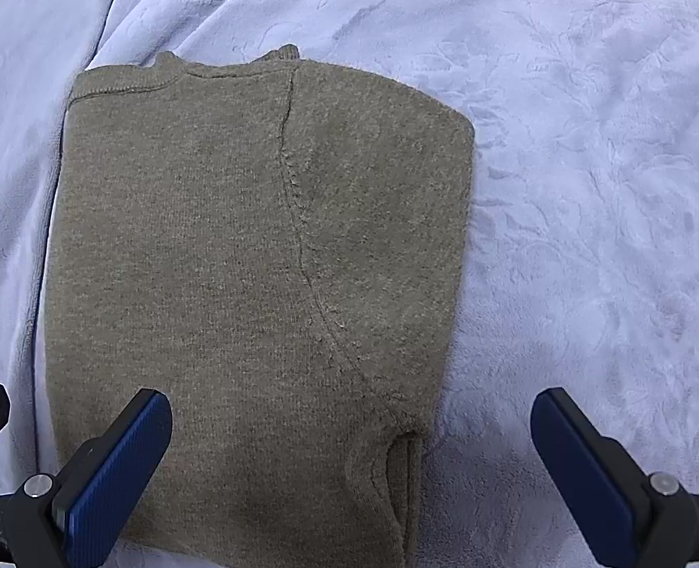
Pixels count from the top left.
From the lens, the bedspread located at column 639, row 143 is about 211mm away.
The distance between the lens and point column 440, row 304 is 191mm.
In this image, the depth of point column 340, row 341 is roughly 188mm.
From where the picture was taken, point column 459, row 227 is about 202mm away.
Of point column 360, row 397 and point column 498, row 41, the lower depth value goes to point column 360, row 397.
